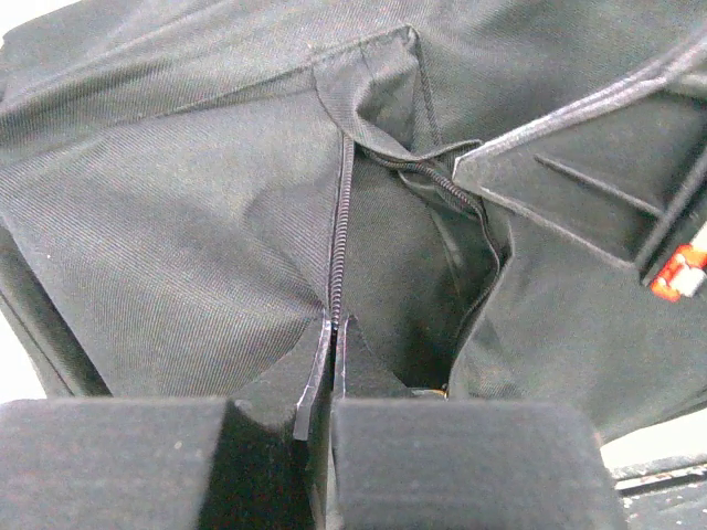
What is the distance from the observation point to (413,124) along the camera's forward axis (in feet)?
0.712

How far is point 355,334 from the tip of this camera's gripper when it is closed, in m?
0.027

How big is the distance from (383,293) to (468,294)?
4.9cm

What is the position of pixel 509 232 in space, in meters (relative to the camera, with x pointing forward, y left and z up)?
(0.215, -0.076, 0.019)

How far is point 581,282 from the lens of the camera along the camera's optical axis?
234 millimetres

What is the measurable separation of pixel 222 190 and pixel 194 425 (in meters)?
0.159

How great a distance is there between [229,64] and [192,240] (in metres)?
0.084

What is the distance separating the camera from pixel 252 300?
16.6 cm

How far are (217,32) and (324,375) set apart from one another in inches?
7.06

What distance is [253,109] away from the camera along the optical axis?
193 millimetres

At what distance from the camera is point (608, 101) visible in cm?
14.3

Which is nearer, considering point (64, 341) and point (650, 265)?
point (650, 265)

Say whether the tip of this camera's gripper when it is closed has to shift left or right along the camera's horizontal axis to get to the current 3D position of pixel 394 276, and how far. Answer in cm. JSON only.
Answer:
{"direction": "right", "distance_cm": 2.6}

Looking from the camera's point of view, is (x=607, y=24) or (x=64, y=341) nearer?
(x=64, y=341)

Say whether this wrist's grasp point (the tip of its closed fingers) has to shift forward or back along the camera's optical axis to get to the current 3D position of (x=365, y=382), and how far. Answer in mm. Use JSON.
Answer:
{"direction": "back", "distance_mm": 62}

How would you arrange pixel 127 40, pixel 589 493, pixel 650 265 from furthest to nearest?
1. pixel 127 40
2. pixel 650 265
3. pixel 589 493

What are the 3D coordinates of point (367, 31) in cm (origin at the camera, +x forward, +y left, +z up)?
(20.6, -0.5, 11.5)

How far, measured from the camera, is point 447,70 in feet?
0.715

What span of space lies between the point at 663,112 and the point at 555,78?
10.6cm

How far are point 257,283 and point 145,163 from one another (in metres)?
0.071

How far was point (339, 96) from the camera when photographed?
19.5 centimetres

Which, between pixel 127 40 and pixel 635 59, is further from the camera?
pixel 635 59

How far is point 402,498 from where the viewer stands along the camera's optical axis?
0.095 feet

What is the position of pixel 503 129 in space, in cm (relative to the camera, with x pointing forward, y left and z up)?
(22.9, -7.7, 7.5)

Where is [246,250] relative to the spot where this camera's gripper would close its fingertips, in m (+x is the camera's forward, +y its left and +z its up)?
(0.025, 0.037, 0.027)

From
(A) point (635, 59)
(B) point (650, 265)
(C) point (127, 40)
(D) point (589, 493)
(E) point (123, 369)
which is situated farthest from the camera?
(A) point (635, 59)

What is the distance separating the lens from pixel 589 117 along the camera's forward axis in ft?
0.490
